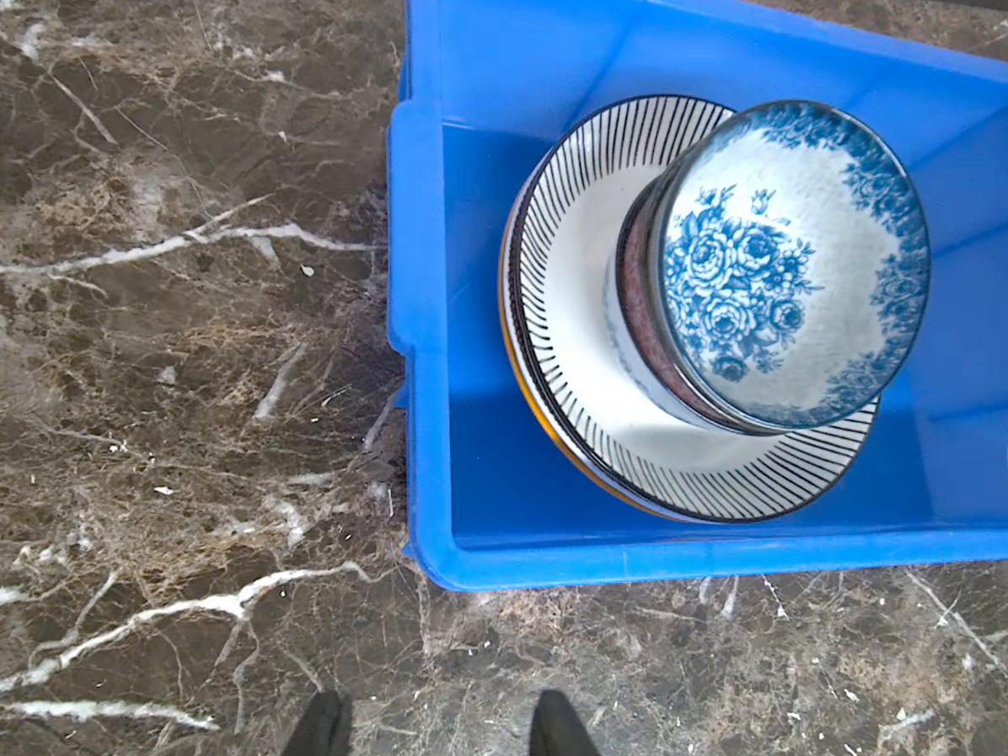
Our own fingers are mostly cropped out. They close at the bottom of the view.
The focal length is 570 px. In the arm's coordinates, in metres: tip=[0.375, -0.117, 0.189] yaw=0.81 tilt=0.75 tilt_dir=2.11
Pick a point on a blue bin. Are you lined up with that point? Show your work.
Blue bin: pixel (538, 36)
Going straight down, the gripper lands at: (341, 621)
Gap right in the picture ≈ 0.077 m
Gap up in the picture ≈ 0.249 m
Picture right, in the arm's axes = (cos(yaw), sin(yaw)) = (cos(0.81), sin(0.81)) = (0.689, 0.724)
Picture up, in the arm's axes = (-sin(yaw), cos(yaw)) = (-0.724, 0.689)
Move = gap right × picture right + gap up × picture up = 0.077 × (0.689, 0.724) + 0.249 × (-0.724, 0.689) = (-0.127, 0.227) m
Target = tip + move = (0.375, -0.117) + (-0.127, 0.227) = (0.248, 0.110) m
Distance to move = √((-0.127)² + 0.227²) = 0.260 m
Lined up (within 0.02 m)? 0.260 ≥ 0.02, so no
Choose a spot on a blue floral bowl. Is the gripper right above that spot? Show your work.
Blue floral bowl: pixel (774, 240)
Going straight down, the gripper lands at: (341, 621)
Gap right in the picture ≈ 0.184 m
Gap up in the picture ≈ 0.157 m
Picture right, in the arm's axes = (cos(yaw), sin(yaw)) = (cos(0.81), sin(0.81)) = (0.689, 0.724)
Picture up, in the arm's axes = (-sin(yaw), cos(yaw)) = (-0.724, 0.689)
Move = gap right × picture right + gap up × picture up = 0.184 × (0.689, 0.724) + 0.157 × (-0.724, 0.689) = (0.013, 0.241) m
Target = tip + move = (0.375, -0.117) + (0.013, 0.241) = (0.388, 0.124) m
Distance to move = √(0.013² + 0.241²) = 0.241 m
Lined up (within 0.02 m)? 0.241 ≥ 0.02, so no
